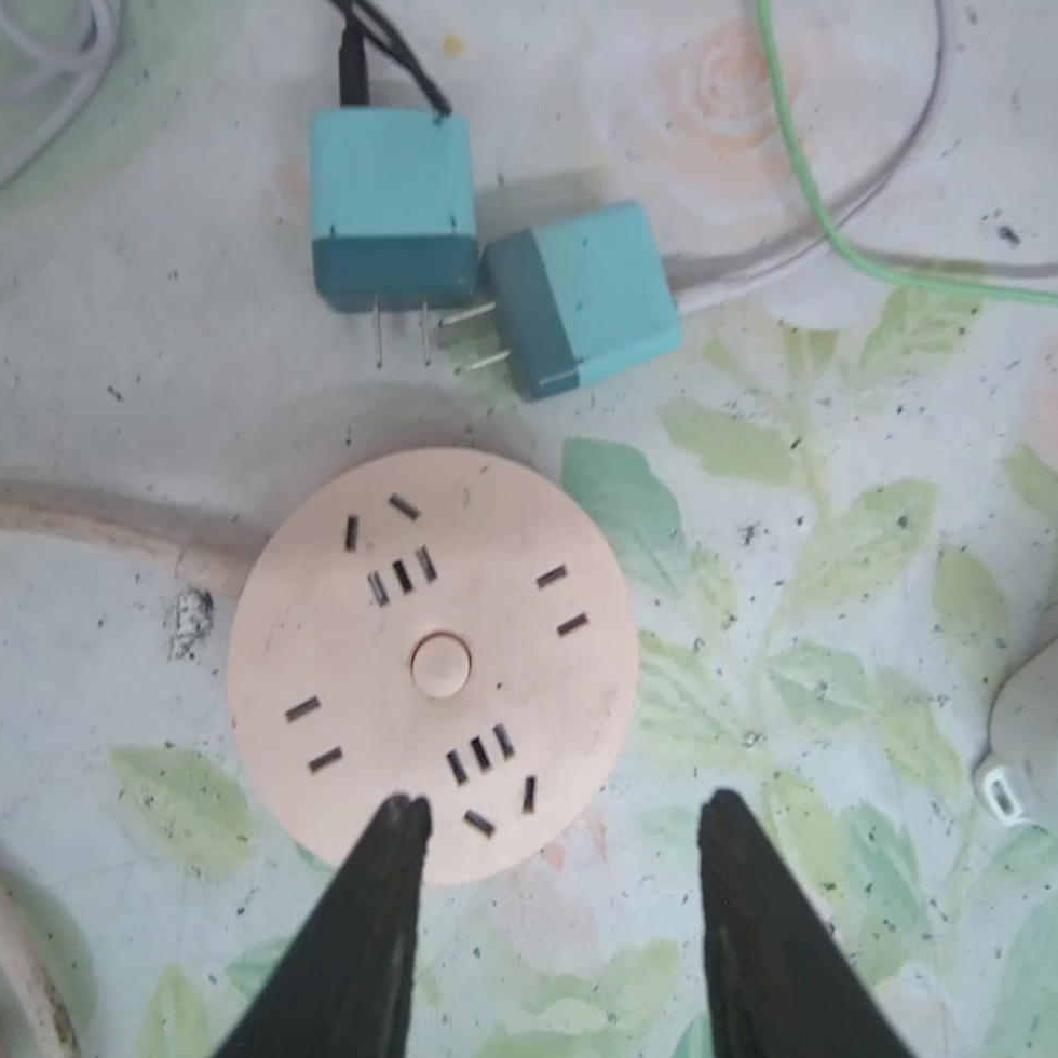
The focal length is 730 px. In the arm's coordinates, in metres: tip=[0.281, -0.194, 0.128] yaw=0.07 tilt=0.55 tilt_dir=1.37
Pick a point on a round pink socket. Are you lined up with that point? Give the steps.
Round pink socket: pixel (435, 666)
Where the gripper would land: (500, 668)
Offset right in the image: about -0.016 m
Offset up in the image: about 0.001 m
Image right, in the arm's axes = (cos(yaw), sin(yaw)) = (cos(0.07), sin(0.07)) = (0.998, 0.070)
Image up, in the arm's axes = (-sin(yaw), cos(yaw)) = (-0.070, 0.998)
Move = offset right * image right + offset up * image up = -0.016 * (0.998, 0.070) + 0.001 * (-0.070, 0.998) = (-0.016, 0.000) m
Goal = tip + move = (0.281, -0.194) + (-0.016, 0.000) = (0.265, -0.194) m
Length of the move = sqrt((-0.016)^2 + 0.000^2) = 0.016 m
Lined up (within 0.02 m)? 0.016 < 0.02, so yes
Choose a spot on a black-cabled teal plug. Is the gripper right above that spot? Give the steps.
Black-cabled teal plug: pixel (394, 204)
Where the gripper would land: (500, 668)
Offset right in the image: about -0.027 m
Offset up in the image: about 0.108 m
Image right, in the arm's axes = (cos(yaw), sin(yaw)) = (cos(0.07), sin(0.07)) = (0.998, 0.070)
Image up, in the arm's axes = (-sin(yaw), cos(yaw)) = (-0.070, 0.998)
Move = offset right * image right + offset up * image up = -0.027 * (0.998, 0.070) + 0.108 * (-0.070, 0.998) = (-0.035, 0.106) m
Goal = tip + move = (0.281, -0.194) + (-0.035, 0.106) = (0.246, -0.088) m
Length of the move = sqrt((-0.035)^2 + 0.106^2) = 0.112 m
Lined up (within 0.02 m)? 0.112 >= 0.02, so no
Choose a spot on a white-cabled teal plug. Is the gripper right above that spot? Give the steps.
White-cabled teal plug: pixel (581, 301)
Where the gripper would land: (500, 668)
Offset right in the image: about 0.021 m
Offset up in the image: about 0.087 m
Image right, in the arm's axes = (cos(yaw), sin(yaw)) = (cos(0.07), sin(0.07)) = (0.998, 0.070)
Image up, in the arm's axes = (-sin(yaw), cos(yaw)) = (-0.070, 0.998)
Move = offset right * image right + offset up * image up = 0.021 * (0.998, 0.070) + 0.087 * (-0.070, 0.998) = (0.015, 0.088) m
Goal = tip + move = (0.281, -0.194) + (0.015, 0.088) = (0.296, -0.106) m
Length of the move = sqrt(0.015^2 + 0.088^2) = 0.089 m
Lined up (within 0.02 m)? 0.089 >= 0.02, so no
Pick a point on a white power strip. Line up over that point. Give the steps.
White power strip: pixel (1045, 709)
Where the gripper would land: (500, 668)
Offset right in the image: about 0.164 m
Offset up in the image: about -0.022 m
Image right, in the arm's axes = (cos(yaw), sin(yaw)) = (cos(0.07), sin(0.07)) = (0.998, 0.070)
Image up, in the arm's axes = (-sin(yaw), cos(yaw)) = (-0.070, 0.998)
Move = offset right * image right + offset up * image up = 0.164 * (0.998, 0.070) + (-0.022) * (-0.070, 0.998) = (0.165, -0.010) m
Goal = tip + move = (0.281, -0.194) + (0.165, -0.010) = (0.446, -0.204) m
Length of the move = sqrt(0.165^2 + (-0.010)^2) = 0.165 m
Lined up before moving (within 0.02 m)? 0.165 >= 0.02, so no
